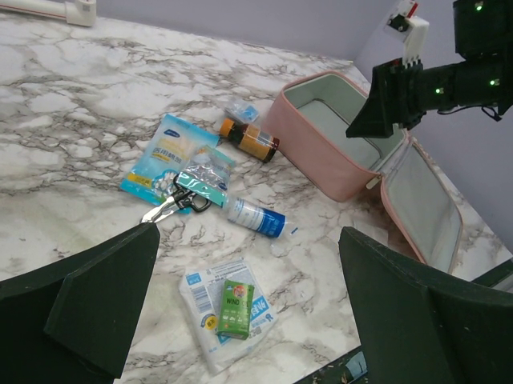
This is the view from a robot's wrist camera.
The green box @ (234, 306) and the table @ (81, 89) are 403 millimeters apart.
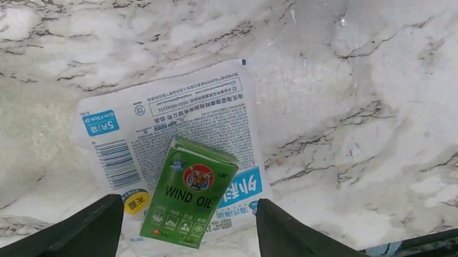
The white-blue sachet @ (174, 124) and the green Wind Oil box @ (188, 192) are 35 millimeters apart.
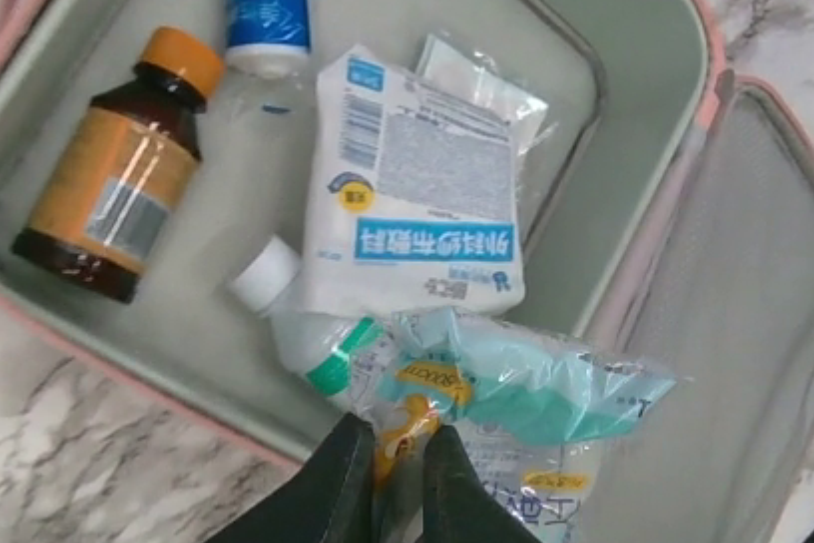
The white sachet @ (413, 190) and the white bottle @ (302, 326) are 72 millimeters apart.
